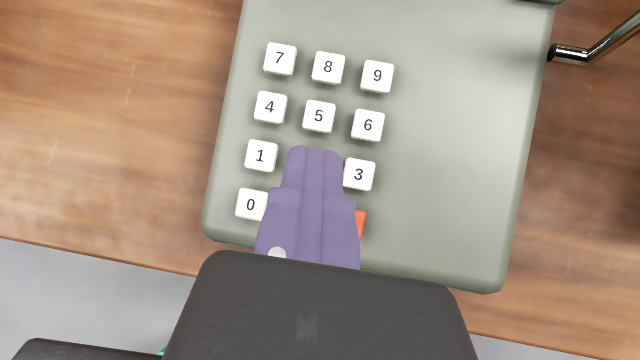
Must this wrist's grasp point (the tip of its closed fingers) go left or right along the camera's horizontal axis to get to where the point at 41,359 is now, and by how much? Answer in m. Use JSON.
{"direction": "left", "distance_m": 0.035}

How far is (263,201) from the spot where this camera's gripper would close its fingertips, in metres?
0.09

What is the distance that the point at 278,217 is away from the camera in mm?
115

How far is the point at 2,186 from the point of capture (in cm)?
32.6

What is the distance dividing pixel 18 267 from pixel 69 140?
3.764ft

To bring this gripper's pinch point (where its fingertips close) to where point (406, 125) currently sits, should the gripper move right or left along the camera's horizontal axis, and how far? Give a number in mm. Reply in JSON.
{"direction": "right", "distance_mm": 56}

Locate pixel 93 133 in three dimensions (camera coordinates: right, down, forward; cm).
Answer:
(-17.7, -3.6, 32.4)

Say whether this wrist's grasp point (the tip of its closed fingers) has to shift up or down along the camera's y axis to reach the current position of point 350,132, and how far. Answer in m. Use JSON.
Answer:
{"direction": "up", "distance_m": 0.024}

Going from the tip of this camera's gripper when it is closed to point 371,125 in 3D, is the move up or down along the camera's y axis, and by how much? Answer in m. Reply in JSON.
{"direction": "up", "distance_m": 0.027}

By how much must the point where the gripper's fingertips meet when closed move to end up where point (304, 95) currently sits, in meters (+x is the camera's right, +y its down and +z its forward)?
(-0.007, -0.047, 0.090)

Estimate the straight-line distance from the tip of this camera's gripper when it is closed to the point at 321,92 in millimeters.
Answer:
102

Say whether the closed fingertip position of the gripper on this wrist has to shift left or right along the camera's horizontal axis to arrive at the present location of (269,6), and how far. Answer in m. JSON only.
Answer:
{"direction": "left", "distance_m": 0.029}

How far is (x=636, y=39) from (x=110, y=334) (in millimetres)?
1335

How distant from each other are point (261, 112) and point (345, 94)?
5.3 cm

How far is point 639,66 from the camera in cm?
31.1

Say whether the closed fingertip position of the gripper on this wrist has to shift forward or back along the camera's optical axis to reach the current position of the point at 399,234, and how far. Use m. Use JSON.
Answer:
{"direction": "forward", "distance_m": 0.086}

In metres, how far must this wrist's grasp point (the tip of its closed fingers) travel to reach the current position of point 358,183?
0.08

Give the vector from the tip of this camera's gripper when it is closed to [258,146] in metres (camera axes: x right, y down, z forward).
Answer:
(-0.034, -0.015, 0.080)

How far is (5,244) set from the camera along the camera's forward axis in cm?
120.6

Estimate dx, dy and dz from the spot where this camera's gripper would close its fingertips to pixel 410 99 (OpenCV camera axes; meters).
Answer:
(0.059, -0.044, 0.088)
